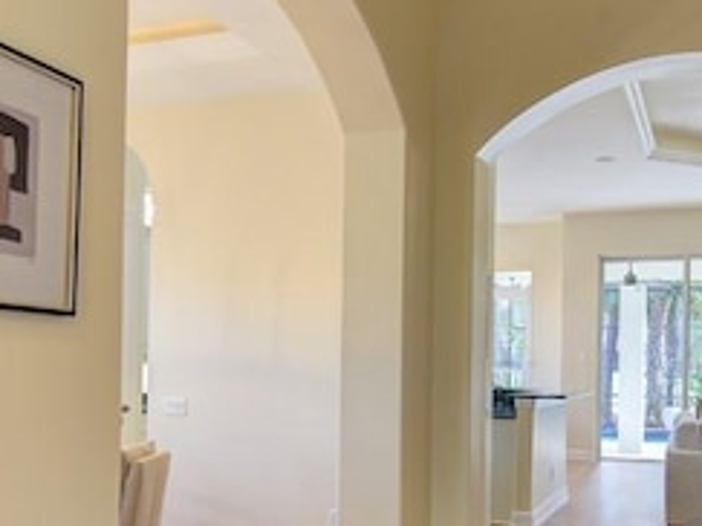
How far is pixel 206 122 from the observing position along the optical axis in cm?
566

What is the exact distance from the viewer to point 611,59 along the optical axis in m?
4.13

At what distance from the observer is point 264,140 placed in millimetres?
5481

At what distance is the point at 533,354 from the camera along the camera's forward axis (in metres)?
11.5

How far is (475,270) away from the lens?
4334 millimetres

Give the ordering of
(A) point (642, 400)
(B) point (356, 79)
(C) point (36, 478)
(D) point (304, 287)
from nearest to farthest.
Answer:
(C) point (36, 478) → (B) point (356, 79) → (D) point (304, 287) → (A) point (642, 400)

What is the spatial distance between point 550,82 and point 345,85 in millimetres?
1037

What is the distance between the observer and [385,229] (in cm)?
404

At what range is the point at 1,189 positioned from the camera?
182cm

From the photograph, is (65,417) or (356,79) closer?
(65,417)

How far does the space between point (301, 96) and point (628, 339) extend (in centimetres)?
715

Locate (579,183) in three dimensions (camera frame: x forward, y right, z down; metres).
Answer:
(8.98, 2.40, -0.80)

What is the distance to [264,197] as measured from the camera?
545 cm

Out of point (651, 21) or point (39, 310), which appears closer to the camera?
point (39, 310)

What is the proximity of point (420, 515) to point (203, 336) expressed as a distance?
206 centimetres

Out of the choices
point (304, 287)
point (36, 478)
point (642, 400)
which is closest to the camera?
point (36, 478)

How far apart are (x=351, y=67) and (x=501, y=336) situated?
344 inches

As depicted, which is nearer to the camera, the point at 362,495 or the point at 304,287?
the point at 362,495

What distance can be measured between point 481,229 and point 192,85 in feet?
6.84

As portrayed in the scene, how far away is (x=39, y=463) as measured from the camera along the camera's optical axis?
1.86m

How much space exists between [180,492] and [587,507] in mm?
3793

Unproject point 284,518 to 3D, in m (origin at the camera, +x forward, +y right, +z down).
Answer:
(5.14, -0.40, 1.58)

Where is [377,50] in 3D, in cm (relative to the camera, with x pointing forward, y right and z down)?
(380, 12, -89)
